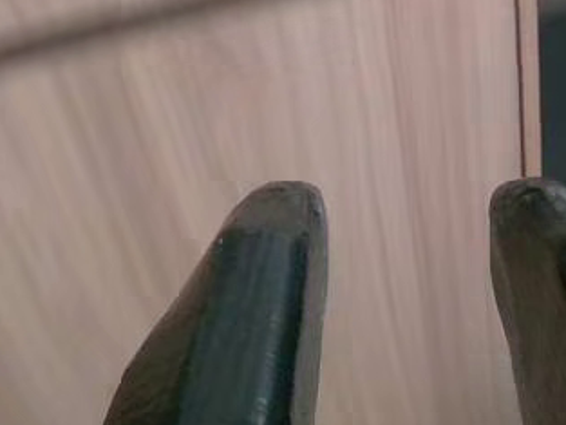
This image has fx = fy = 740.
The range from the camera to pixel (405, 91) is 55.8 cm.
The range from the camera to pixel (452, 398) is 77.6 cm.
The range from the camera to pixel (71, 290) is 59.1 cm.
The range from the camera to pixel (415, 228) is 63.5 cm.
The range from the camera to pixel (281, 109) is 54.3 cm.
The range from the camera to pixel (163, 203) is 56.5 cm.
